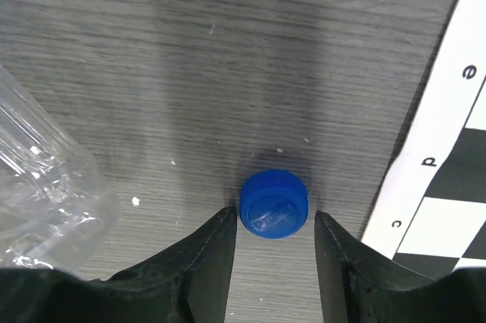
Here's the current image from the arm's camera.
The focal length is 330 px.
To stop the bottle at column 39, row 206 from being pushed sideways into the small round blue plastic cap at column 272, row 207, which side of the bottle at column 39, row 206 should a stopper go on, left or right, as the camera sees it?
right

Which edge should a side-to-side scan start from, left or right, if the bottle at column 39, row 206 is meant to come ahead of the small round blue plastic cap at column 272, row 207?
left

